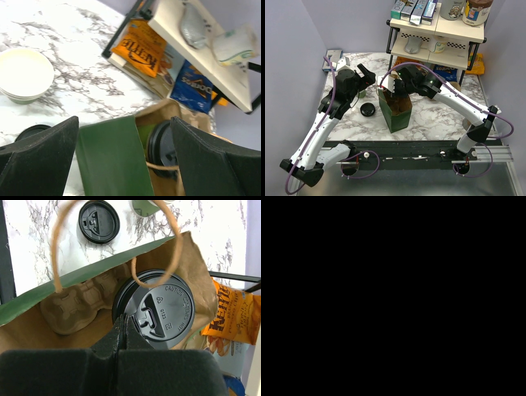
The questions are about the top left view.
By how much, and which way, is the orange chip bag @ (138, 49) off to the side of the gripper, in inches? Just about 1.2 inches to the right.
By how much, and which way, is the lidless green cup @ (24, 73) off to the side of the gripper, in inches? Just about 6.9 inches to the left.
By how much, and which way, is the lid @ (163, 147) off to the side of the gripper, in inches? Just about 2.0 inches to the right.
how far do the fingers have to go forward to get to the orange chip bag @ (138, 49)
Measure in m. 0.388 meters ahead.
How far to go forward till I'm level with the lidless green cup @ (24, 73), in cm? 12.5 centimeters forward.
